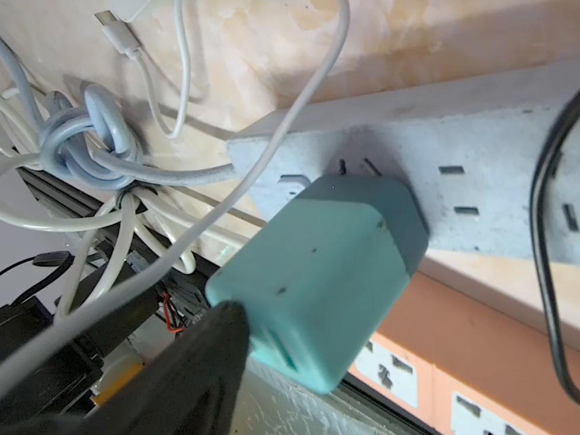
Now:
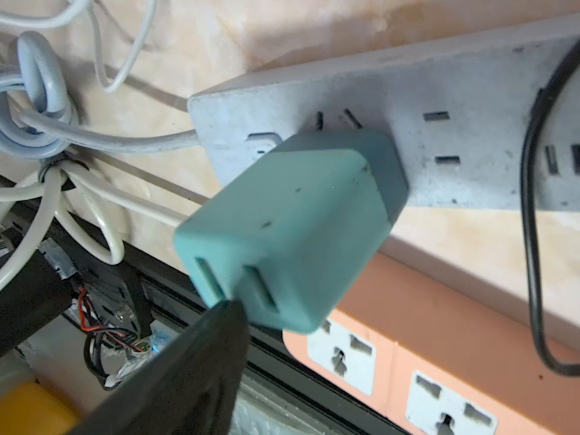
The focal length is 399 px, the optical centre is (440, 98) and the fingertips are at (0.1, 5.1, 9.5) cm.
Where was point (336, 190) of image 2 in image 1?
[349, 251]
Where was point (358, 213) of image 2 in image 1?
[373, 270]
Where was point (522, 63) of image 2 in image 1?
[532, 123]
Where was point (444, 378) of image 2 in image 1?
[481, 400]
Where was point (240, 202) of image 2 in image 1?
[263, 260]
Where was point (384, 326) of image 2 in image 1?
[421, 349]
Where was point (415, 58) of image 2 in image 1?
[426, 114]
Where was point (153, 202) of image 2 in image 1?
[212, 223]
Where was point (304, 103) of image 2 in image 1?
[326, 151]
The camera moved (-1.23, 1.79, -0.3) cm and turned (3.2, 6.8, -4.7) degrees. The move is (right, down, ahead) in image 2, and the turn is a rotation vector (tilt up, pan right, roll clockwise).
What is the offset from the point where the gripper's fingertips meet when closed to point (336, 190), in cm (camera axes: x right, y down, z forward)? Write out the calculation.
In image 1: (349, 251)
Lens distortion: small
Corrected for the turn = (349, 251) rotated by (-3.2, -6.8, 4.7) degrees = (281, 273)
Parallax in y = 273 - 190 = 83 px
Pixels from centre = 273 - 98 = 175 px
Depth = (focal length * move down - pixels from centre * move ahead) / parallax = (399 * 1.79 - 175 * (-0.3)) / 83 = (714.21 - (-52.5)) / 83 = 766.71 / 83 = 9.2 cm
Right of the camera = (x - centre x) * depth / focal length = (336 - 440) * 9.2 / 399 = -2.4 cm
Down from the camera = (y - centre y) * depth / focal length = (190 - 98) * 9.2 / 399 = 2.1 cm
Offset = (right, down, depth) - fingertips = (-2.4, 2.1, 9.2) - (0.1, 5.1, 9.5) = (-2.5, -3.0, -0.3) cm
Between the fingers? no
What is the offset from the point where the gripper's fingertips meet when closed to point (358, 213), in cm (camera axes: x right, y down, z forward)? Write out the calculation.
In image 1: (373, 270)
Lens distortion: small
Corrected for the turn = (373, 270) rotated by (-3.2, -6.8, 4.7) degrees = (305, 294)
Parallax in y = 294 - 213 = 81 px
Pixels from centre = 294 - 98 = 196 px
Depth = (focal length * move down - pixels from centre * move ahead) / parallax = (399 * 1.79 - 196 * (-0.3)) / 81 = (714.21 - (-58.8)) / 81 = 773.01 / 81 = 9.5 cm
Right of the camera: about -2.0 cm
Down from the camera: about 2.5 cm
Offset = (right, down, depth) - fingertips = (-2.0, 2.5, 9.5) - (0.1, 5.1, 9.5) = (-2.1, -2.6, 0.0) cm
Between the fingers? no
